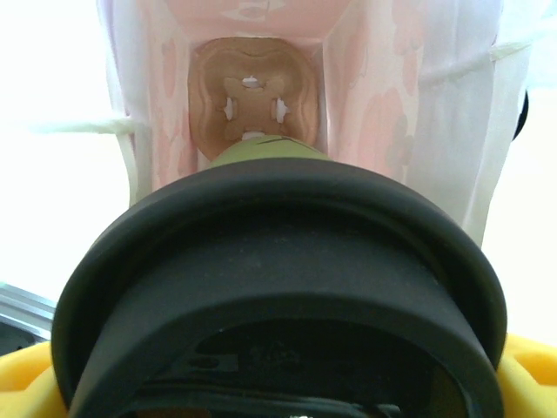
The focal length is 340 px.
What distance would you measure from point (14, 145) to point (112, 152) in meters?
0.113

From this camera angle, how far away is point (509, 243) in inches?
13.40

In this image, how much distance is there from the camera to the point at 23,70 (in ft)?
1.170

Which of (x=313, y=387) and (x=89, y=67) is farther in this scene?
(x=89, y=67)

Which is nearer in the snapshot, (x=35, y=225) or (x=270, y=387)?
(x=270, y=387)

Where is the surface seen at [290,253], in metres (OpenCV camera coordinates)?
(0.002, 0.006, 0.049)

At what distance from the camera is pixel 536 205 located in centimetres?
33.2

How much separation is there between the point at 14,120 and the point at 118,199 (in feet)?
0.464

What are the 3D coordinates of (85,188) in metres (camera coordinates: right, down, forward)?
(-0.206, -0.024, 0.371)

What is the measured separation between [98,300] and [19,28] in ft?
1.381

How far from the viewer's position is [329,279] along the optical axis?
0.151ft

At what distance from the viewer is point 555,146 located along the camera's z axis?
32.3 centimetres

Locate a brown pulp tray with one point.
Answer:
[252,95]

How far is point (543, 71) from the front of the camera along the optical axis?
314 mm

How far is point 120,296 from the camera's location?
0.061m

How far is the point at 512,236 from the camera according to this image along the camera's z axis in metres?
0.339

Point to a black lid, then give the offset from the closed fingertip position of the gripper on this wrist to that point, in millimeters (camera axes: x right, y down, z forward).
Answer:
(278, 262), offset (-1, -28, -45)

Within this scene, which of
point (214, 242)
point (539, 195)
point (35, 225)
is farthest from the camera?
point (35, 225)

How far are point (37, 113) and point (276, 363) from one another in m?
0.418
